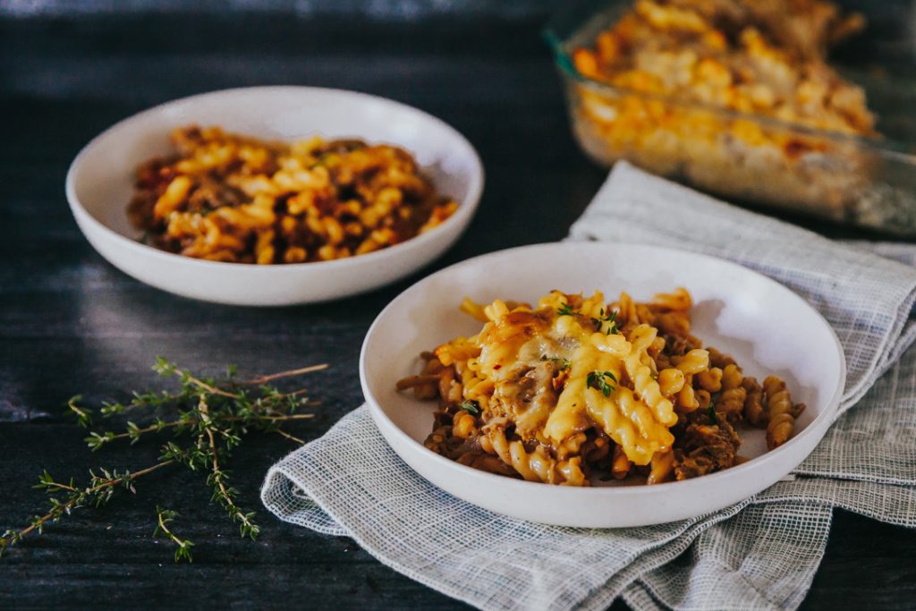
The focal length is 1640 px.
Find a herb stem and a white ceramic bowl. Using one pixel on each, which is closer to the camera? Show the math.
Herb stem: at (87, 493), depth ≈ 67.3 cm
White ceramic bowl: at (609, 268), depth ≈ 80.2 cm
Compare the depths: 67.3 < 80.2
Closer to the camera: herb stem
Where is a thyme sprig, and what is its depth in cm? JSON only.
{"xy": [173, 537], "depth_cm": 65.3}
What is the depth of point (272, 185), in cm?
85.5
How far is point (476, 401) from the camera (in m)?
0.686
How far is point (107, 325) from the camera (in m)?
0.823
